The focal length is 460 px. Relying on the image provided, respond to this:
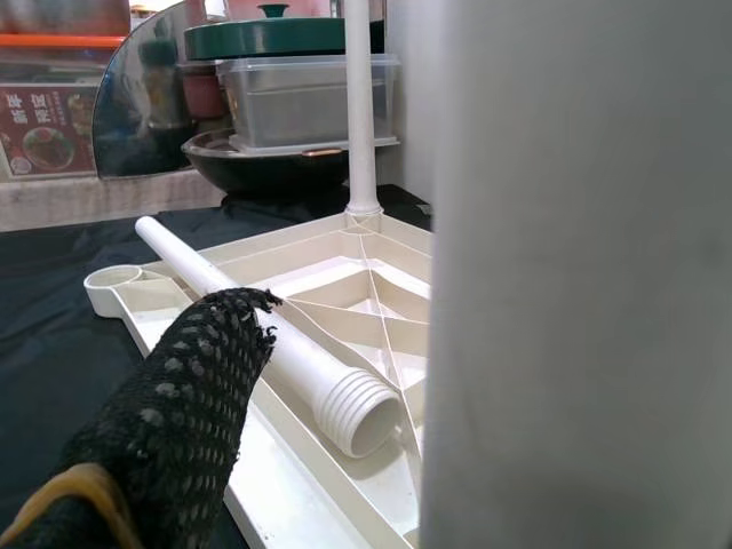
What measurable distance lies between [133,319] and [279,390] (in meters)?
0.171

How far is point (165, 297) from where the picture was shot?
0.437 metres

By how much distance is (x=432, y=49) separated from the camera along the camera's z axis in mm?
682

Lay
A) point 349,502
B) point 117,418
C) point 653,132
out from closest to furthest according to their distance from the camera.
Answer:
point 117,418 < point 653,132 < point 349,502

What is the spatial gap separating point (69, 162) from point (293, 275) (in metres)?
0.764

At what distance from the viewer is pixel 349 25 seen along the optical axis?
54.9cm

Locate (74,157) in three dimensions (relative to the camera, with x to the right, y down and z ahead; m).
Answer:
(-0.626, -0.235, 0.990)

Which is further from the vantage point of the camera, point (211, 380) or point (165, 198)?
point (165, 198)

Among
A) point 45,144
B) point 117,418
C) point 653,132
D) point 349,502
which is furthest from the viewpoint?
point 45,144

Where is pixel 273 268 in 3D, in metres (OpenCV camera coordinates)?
(-0.107, 0.001, 0.529)

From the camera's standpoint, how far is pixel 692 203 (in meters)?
0.089

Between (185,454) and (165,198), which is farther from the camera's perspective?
(165,198)

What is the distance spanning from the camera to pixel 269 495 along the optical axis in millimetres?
243

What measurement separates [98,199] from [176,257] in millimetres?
685

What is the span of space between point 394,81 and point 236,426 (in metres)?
0.776

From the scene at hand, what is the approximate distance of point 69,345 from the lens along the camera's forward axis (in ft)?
1.385

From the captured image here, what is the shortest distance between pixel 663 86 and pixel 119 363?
0.429 meters

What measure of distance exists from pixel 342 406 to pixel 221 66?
701mm

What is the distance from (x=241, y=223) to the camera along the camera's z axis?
700mm

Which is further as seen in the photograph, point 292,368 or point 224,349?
point 292,368

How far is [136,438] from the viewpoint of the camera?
59mm

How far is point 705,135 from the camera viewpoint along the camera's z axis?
0.086 meters

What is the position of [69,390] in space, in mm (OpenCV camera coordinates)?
(-238, 98, 369)
